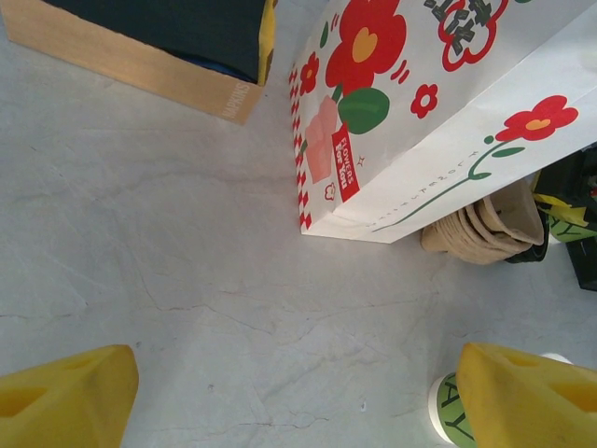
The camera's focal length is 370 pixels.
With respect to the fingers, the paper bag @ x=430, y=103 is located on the right.
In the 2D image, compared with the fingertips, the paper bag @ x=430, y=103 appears higher.
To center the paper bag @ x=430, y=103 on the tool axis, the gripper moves 83 millimetres to the right and 42 millimetres up.
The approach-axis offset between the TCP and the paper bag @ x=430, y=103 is 164 millimetres.
